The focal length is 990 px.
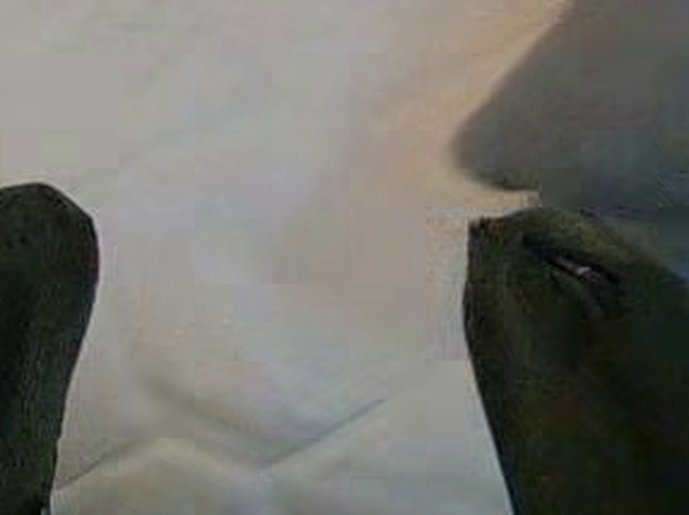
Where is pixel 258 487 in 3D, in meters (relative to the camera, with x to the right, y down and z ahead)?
(-0.028, 0.072, 0.316)

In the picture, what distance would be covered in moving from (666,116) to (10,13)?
10.96 inches

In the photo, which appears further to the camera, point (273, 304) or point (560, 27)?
point (273, 304)

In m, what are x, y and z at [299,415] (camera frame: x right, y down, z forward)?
(-0.015, 0.049, 0.313)

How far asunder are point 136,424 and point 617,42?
0.613 feet

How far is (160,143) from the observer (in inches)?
13.83

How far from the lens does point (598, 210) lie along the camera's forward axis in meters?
0.249

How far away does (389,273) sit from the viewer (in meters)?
0.321

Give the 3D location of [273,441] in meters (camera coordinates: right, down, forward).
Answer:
(-0.023, 0.057, 0.314)

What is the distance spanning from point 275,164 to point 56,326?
264 millimetres

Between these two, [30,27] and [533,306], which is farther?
[30,27]

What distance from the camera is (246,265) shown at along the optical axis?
326 mm

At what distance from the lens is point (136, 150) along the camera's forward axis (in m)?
0.350

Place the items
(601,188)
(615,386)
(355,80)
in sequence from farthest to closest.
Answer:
(355,80) > (601,188) > (615,386)

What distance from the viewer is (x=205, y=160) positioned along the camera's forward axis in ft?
1.136

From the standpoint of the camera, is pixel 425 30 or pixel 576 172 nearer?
pixel 576 172

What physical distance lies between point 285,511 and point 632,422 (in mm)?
257

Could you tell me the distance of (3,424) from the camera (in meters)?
0.064

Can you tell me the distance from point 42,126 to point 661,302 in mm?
315

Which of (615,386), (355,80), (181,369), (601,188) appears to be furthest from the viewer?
(355,80)

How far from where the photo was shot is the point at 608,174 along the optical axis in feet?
0.799

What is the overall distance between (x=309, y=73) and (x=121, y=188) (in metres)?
0.084

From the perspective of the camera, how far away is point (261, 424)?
314 millimetres
